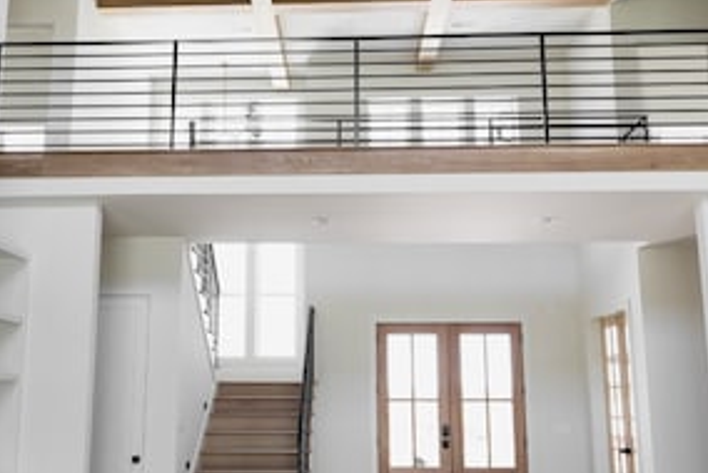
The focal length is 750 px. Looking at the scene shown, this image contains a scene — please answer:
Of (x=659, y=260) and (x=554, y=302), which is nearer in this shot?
(x=659, y=260)

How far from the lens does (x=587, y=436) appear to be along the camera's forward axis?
8.76 metres

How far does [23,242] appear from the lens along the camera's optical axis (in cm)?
529

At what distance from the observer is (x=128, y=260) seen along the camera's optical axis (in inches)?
259

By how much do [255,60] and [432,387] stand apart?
14.8ft

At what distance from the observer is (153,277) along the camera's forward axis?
21.5 feet

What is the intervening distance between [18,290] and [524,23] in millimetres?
6462

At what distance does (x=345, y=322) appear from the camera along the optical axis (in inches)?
358

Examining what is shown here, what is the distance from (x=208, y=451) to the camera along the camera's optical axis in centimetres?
730

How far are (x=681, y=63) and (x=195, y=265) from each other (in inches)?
206

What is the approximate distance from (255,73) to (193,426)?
4.60 m

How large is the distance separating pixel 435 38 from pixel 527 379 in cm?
406

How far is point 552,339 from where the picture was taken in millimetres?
9060

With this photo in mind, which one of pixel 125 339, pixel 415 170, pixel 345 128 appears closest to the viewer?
pixel 415 170

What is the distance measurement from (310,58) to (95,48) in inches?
116

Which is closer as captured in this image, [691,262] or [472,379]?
[691,262]

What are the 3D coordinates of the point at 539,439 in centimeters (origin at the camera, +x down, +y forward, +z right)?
(237, 879, 213)

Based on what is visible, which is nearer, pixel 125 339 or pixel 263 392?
pixel 125 339

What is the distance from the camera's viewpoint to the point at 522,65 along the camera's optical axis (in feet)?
32.0

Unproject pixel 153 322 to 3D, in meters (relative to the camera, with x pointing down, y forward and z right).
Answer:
(0.75, 6.43, -1.76)

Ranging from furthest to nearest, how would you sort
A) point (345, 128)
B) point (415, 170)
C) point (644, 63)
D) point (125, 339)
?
point (345, 128) > point (644, 63) > point (125, 339) > point (415, 170)

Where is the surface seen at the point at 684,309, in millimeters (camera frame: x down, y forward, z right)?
(693, 7139, 3035)

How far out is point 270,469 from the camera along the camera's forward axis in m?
7.10
